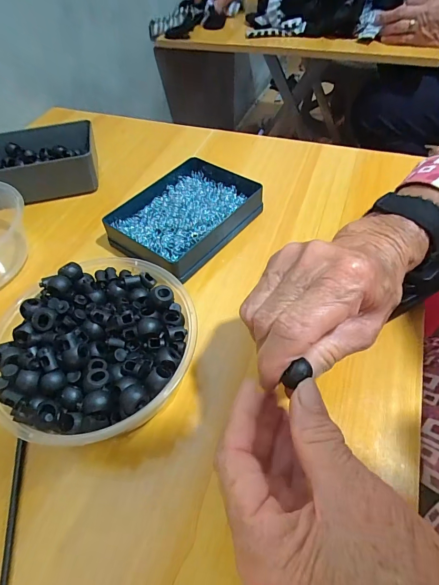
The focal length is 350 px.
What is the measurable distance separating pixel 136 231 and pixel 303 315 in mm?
244

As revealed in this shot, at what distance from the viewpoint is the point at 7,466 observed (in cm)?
24.2

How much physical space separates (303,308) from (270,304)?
0.02m

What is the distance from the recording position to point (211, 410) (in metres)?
0.26

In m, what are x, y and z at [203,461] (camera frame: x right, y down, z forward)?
(-0.011, 0.118, 0.242)

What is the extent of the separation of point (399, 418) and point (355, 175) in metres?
0.30

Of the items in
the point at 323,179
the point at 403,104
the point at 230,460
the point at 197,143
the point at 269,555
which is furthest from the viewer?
the point at 403,104

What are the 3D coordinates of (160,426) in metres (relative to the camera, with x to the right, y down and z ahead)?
(-0.043, 0.097, 0.251)

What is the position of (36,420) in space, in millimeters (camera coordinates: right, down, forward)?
(-112, 79, 213)

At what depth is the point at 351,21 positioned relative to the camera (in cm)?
73.6

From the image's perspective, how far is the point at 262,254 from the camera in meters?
0.36

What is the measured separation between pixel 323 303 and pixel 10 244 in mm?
359

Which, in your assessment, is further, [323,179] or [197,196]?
[323,179]

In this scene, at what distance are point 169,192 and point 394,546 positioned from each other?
36.5 cm

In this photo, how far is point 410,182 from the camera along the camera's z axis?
28.7cm

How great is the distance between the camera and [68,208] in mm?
423

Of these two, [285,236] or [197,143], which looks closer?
[285,236]

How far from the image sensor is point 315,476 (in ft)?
0.49

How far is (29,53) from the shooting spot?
1.792 feet

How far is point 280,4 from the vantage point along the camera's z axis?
28.86 inches

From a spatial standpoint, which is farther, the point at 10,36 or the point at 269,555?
the point at 10,36

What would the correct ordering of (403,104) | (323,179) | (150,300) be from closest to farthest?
(150,300) → (323,179) → (403,104)

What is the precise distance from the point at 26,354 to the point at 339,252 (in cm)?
20.4
